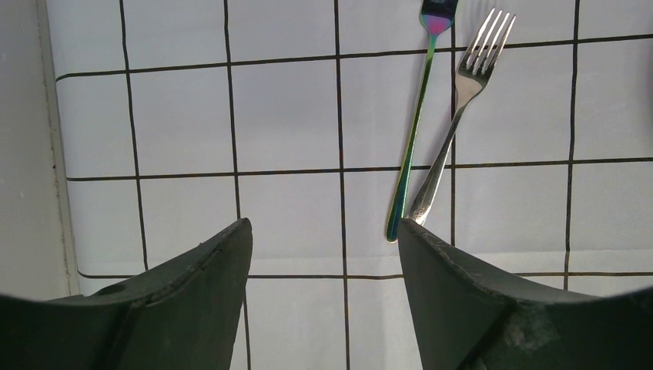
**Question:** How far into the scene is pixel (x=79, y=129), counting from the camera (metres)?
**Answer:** 0.268 metres.

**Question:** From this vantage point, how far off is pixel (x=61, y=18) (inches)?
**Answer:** 10.2 inches.

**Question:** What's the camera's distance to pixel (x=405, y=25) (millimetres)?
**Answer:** 235 millimetres.

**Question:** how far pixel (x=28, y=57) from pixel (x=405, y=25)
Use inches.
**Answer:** 12.4 inches.

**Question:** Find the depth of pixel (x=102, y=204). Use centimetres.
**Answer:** 27.3 centimetres.

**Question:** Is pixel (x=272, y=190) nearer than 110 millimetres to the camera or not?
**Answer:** No.

